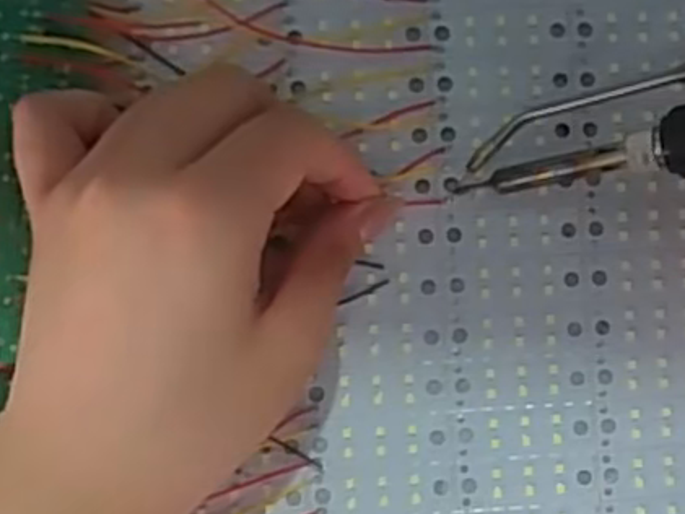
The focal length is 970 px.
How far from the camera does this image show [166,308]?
24.7 cm

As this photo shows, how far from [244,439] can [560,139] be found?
13.8cm

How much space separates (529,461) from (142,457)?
0.120 metres

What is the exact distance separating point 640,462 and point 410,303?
0.090 metres

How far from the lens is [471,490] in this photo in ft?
0.988

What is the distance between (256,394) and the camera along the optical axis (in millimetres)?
265

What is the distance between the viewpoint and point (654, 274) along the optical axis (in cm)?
30.4

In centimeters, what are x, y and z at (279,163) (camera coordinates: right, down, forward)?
(-1.4, -2.3, 26.5)

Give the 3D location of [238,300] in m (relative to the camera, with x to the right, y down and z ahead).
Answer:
(-0.024, 0.012, 0.254)

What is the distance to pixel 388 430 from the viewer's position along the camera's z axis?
307 mm

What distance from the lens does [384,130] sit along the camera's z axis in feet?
1.046

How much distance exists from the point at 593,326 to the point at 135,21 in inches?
6.72

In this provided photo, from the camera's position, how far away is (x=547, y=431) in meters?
0.301

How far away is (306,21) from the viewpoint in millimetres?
326

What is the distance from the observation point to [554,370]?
303 millimetres

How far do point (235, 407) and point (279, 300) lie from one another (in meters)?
0.034

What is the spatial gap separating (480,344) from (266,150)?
0.309 feet

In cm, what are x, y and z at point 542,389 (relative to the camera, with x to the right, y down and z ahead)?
(6.4, 4.2, 30.3)
